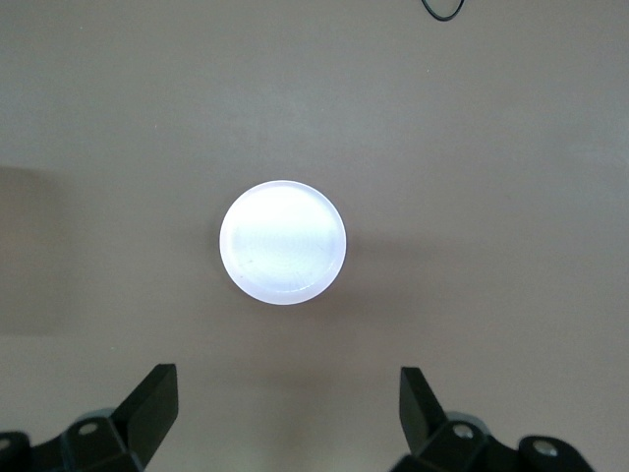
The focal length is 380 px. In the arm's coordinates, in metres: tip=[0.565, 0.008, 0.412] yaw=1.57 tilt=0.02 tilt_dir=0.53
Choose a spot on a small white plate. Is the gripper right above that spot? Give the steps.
Small white plate: at (282, 231)
Going straight down, the gripper lands at: (303, 241)
Gap right in the image ≈ -0.031 m
Gap up in the image ≈ 0.015 m
Image right, in the arm's axes = (cos(yaw), sin(yaw)) = (cos(1.57), sin(1.57)) = (0.001, 1.000)
Image up, in the arm's axes = (-sin(yaw), cos(yaw)) = (-1.000, 0.001)
Move = gap right × image right + gap up × image up = -0.031 × (0.001, 1.000) + 0.015 × (-1.000, 0.001) = (-0.015, -0.031) m
Goal = tip + move = (0.565, 0.008) + (-0.015, -0.031) = (0.550, -0.023) m
Distance to move = √((-0.015)² + (-0.031)²) = 0.034 m
Lined up (within 0.02 m)? 0.034 ≥ 0.02, so no
